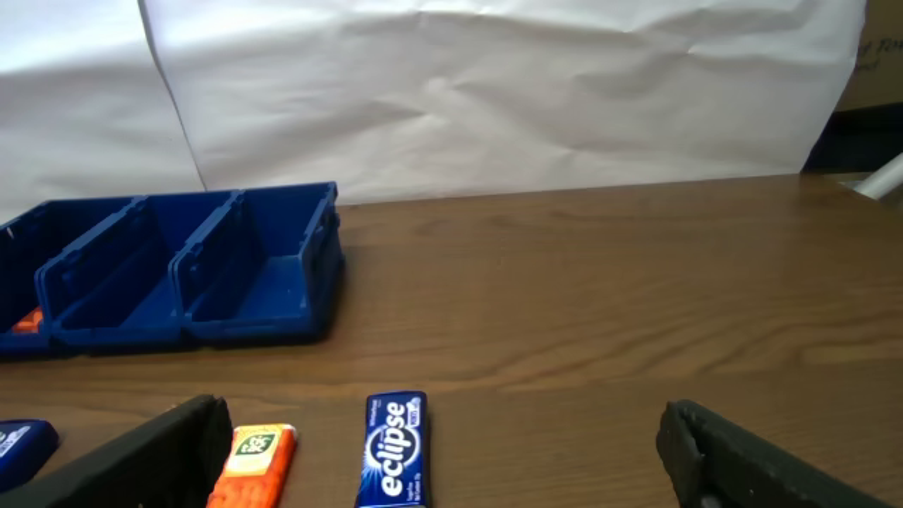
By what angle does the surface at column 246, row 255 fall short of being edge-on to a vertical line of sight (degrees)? 2
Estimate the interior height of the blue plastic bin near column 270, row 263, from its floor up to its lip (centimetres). 8
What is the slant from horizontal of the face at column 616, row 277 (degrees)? 0
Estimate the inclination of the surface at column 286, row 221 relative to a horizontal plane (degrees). 89
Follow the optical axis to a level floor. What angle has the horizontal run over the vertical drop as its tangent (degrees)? 60
